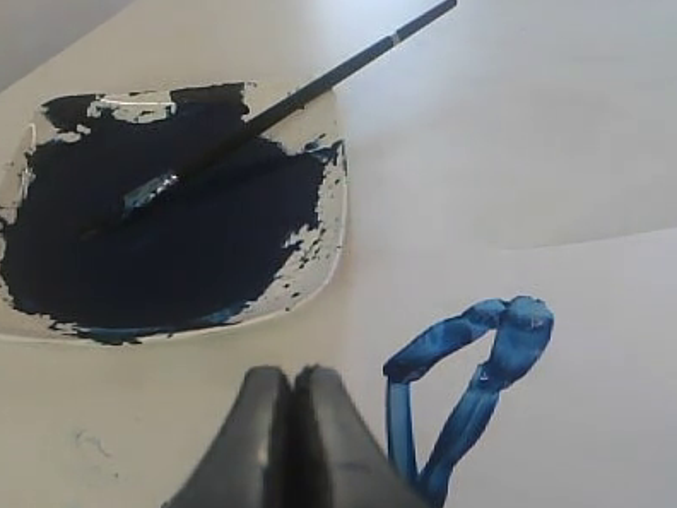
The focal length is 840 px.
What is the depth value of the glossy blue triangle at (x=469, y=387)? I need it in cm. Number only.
43.2
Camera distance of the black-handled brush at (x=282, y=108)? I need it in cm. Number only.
59.5
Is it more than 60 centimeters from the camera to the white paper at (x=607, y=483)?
No
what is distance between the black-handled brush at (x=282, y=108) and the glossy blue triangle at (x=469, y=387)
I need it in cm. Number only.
25.8
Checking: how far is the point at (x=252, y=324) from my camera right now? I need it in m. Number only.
0.468
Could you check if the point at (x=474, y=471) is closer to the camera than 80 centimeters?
Yes
